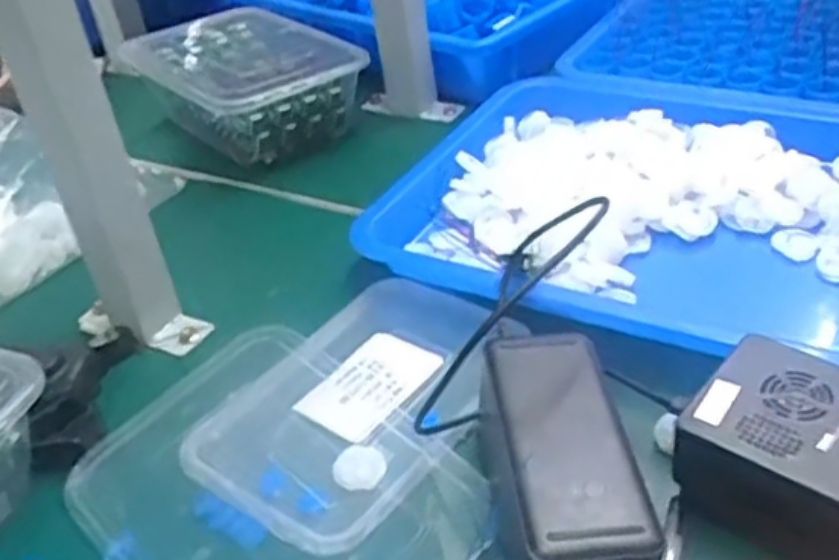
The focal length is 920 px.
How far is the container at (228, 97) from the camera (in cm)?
78.4
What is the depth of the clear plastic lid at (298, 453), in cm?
48.8
